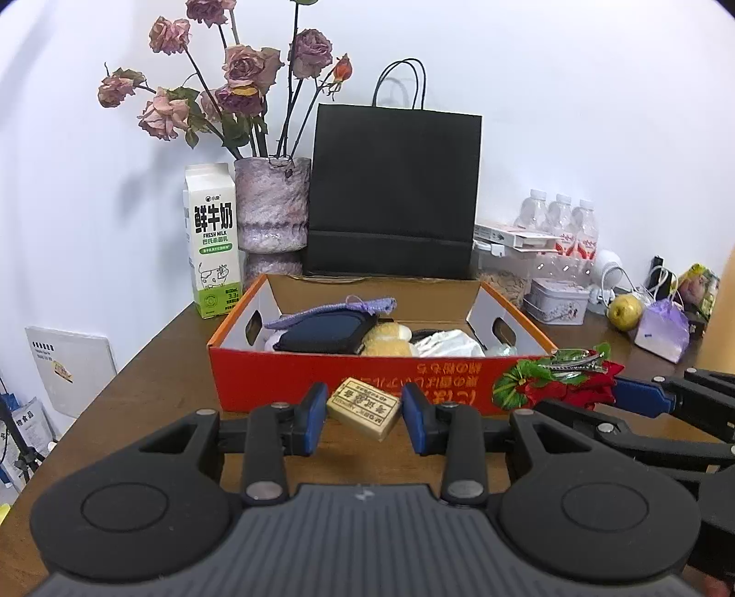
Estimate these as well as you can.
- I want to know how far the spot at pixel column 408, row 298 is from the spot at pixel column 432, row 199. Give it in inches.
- The spot at pixel column 432, row 199 lies at a distance from the spot at pixel column 408, row 298 of about 6.1 in.
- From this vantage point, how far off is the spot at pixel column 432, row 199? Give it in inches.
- The spot at pixel column 432, row 199 appears at a camera distance of 19.5 in.
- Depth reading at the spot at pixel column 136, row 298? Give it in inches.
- Relative to the camera, the spot at pixel column 136, row 298 sits at a depth of 26.2 in.
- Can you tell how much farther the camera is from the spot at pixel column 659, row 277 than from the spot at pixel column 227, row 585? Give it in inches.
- From the camera, the spot at pixel column 659, row 277 is more distant than the spot at pixel column 227, row 585 by 22.9 in.
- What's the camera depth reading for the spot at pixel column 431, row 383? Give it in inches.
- The depth at the spot at pixel column 431, row 383 is 11.6 in.
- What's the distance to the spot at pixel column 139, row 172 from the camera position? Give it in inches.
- The estimated depth of the spot at pixel column 139, row 172 from the camera is 22.3 in.
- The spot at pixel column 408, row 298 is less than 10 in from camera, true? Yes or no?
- no
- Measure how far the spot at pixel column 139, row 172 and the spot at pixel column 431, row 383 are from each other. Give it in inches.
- The spot at pixel column 139, row 172 and the spot at pixel column 431, row 383 are 27.2 in apart.
